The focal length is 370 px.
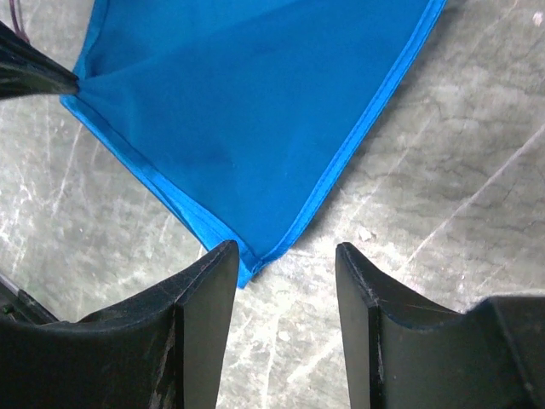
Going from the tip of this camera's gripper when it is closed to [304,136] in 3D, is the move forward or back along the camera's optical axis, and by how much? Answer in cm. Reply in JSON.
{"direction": "forward", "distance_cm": 7.0}

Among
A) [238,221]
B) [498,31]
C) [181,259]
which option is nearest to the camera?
[498,31]

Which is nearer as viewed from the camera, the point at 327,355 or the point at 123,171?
the point at 327,355

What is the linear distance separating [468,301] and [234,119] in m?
0.176

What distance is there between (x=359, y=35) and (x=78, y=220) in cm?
31.1

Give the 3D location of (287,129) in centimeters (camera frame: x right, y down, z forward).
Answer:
(0.9, -4.5, 22.5)

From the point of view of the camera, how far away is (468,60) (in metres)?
0.170

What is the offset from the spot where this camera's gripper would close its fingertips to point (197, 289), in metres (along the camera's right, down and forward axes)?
(-0.025, 0.003, -0.054)

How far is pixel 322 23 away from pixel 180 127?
4.85 inches

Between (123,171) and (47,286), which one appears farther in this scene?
(47,286)

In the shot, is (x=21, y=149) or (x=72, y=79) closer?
(x=72, y=79)

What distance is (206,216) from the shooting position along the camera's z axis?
0.864ft

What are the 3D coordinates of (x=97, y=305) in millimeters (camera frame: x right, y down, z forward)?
(-169, 98, 371)

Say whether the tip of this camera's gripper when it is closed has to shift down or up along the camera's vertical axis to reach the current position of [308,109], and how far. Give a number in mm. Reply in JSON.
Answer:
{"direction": "up", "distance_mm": 74}

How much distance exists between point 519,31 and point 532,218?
8.6 cm

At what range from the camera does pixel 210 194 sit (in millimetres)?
262

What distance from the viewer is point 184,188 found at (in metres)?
0.274

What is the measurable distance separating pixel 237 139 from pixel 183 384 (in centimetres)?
18.4

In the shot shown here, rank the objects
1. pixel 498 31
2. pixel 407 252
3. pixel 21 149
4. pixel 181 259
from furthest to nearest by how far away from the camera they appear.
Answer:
pixel 21 149 > pixel 181 259 > pixel 407 252 > pixel 498 31

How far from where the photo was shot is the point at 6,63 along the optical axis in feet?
0.842

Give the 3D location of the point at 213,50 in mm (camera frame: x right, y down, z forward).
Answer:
(-39, -102, 248)

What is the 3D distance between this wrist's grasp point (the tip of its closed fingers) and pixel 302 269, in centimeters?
9.2

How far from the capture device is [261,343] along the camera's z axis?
26.3cm

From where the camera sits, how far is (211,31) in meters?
0.248

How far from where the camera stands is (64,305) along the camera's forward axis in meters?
0.406

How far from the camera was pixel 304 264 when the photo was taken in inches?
9.28

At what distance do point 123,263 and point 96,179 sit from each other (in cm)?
8.0
